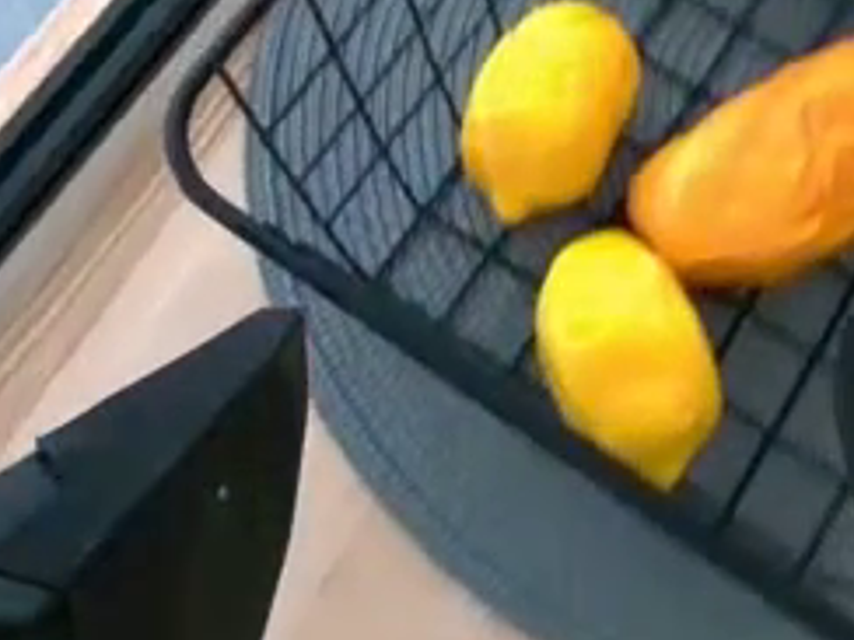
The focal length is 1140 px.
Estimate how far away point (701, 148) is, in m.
0.33
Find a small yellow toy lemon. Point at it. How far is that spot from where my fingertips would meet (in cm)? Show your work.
Where the fingertips would meet: pixel (595, 368), depth ≈ 11.0 cm
Small yellow toy lemon: pixel (628, 354), depth ≈ 30.2 cm
Forward = object depth − fingertip depth = 30.2 − 11.0 = 19.2 cm
Right of the fingertips ≈ 2.6 cm
Down from the fingertips ≈ 3.0 cm
Distance = √(forward² + right² + down²) = √(19.2² + 2.6² + 3.0²) = 19.6 cm
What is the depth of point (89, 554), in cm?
6.2
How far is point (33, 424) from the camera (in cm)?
33.7
